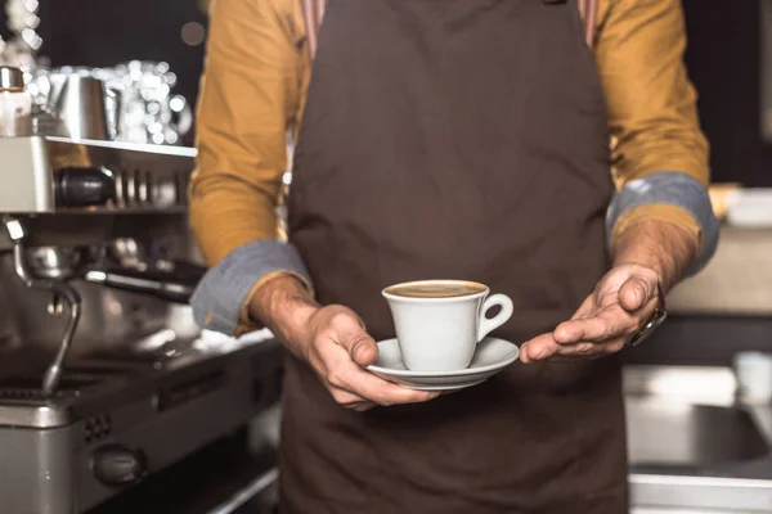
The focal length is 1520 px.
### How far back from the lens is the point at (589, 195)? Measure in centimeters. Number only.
175.9

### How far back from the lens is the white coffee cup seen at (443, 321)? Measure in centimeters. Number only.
145.7

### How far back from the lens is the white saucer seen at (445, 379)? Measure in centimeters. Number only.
141.8

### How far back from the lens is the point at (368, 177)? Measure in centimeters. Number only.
174.2

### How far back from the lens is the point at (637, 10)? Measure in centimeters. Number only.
174.8

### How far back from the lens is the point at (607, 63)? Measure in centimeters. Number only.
177.3

